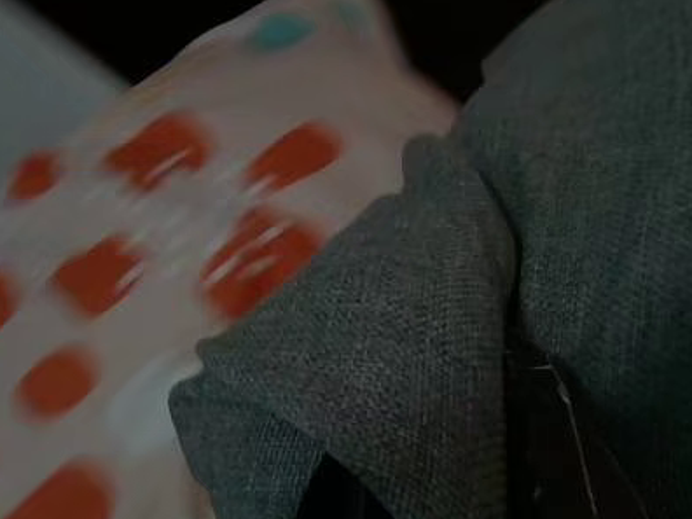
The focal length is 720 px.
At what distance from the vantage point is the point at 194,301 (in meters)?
0.365

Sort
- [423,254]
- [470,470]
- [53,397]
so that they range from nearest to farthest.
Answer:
[470,470]
[423,254]
[53,397]

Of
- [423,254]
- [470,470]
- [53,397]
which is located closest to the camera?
[470,470]

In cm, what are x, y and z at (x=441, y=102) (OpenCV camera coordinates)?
(5.9, -9.5, 43.2)

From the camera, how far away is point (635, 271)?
94 millimetres

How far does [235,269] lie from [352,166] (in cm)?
8.0

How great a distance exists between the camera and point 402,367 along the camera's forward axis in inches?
3.01

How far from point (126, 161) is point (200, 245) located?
0.253 feet

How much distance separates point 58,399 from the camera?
1.239 ft

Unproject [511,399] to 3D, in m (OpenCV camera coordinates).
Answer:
(0.020, 0.017, 0.083)

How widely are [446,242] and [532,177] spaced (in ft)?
0.093

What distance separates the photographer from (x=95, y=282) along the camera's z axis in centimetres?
39.6

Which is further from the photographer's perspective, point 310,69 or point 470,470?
point 310,69

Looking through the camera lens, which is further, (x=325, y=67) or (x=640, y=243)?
(x=325, y=67)

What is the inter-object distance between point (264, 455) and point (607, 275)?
52 mm

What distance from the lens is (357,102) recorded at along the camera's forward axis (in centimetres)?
40.3

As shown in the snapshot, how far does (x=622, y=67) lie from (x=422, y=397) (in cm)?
7.4

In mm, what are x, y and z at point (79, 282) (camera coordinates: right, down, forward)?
(-145, 13, 400)

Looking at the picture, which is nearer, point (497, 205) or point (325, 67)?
point (497, 205)

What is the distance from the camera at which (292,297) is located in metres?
0.093

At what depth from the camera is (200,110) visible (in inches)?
16.16

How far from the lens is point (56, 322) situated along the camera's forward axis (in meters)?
0.399
